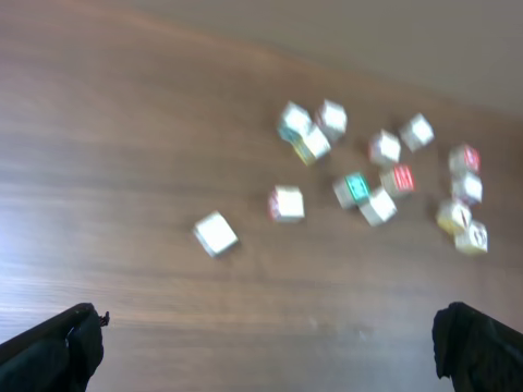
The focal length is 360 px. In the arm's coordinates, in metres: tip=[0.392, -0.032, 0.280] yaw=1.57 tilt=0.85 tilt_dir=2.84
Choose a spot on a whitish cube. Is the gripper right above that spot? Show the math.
Whitish cube: at (377, 210)
Spot straight below the gripper: (177, 323)
Gap right in the image ≈ 0.235 m
Gap up in the image ≈ 0.138 m
Image right, in the arm's axes = (cos(yaw), sin(yaw)) = (cos(1.57), sin(1.57)) = (0.001, 1.000)
Image up, in the arm's axes = (-sin(yaw), cos(yaw)) = (-1.000, 0.001)
Move = gap right × image right + gap up × image up = 0.235 × (0.001, 1.000) + 0.138 × (-1.000, 0.001) = (-0.138, 0.235) m
Goal = tip + move = (0.392, -0.032) + (-0.138, 0.235) = (0.254, 0.203) m
Distance to move = √((-0.138)² + 0.235²) = 0.273 m
Lined up (within 0.02 m)? 0.273 ≥ 0.02, so no
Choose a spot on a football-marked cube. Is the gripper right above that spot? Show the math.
Football-marked cube: at (215, 234)
Spot straight below the gripper: (177, 323)
Gap right in the image ≈ 0.028 m
Gap up in the image ≈ 0.089 m
Image right, in the arm's axes = (cos(yaw), sin(yaw)) = (cos(1.57), sin(1.57)) = (0.001, 1.000)
Image up, in the arm's axes = (-sin(yaw), cos(yaw)) = (-1.000, 0.001)
Move = gap right × image right + gap up × image up = 0.028 × (0.001, 1.000) + 0.089 × (-1.000, 0.001) = (-0.089, 0.028) m
Goal = tip + move = (0.392, -0.032) + (-0.089, 0.028) = (0.303, -0.004) m
Distance to move = √((-0.089)² + 0.028²) = 0.093 m
Lined up (within 0.02 m)? 0.093 ≥ 0.02, so no
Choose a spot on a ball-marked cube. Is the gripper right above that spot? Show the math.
Ball-marked cube: at (286, 201)
Spot straight below the gripper: (177, 323)
Gap right in the image ≈ 0.108 m
Gap up in the image ≈ 0.135 m
Image right, in the arm's axes = (cos(yaw), sin(yaw)) = (cos(1.57), sin(1.57)) = (0.001, 1.000)
Image up, in the arm's axes = (-sin(yaw), cos(yaw)) = (-1.000, 0.001)
Move = gap right × image right + gap up × image up = 0.108 × (0.001, 1.000) + 0.135 × (-1.000, 0.001) = (-0.135, 0.108) m
Goal = tip + move = (0.392, -0.032) + (-0.135, 0.108) = (0.257, 0.076) m
Distance to move = √((-0.135)² + 0.108²) = 0.173 m
Lined up (within 0.02 m)? 0.173 ≥ 0.02, so no
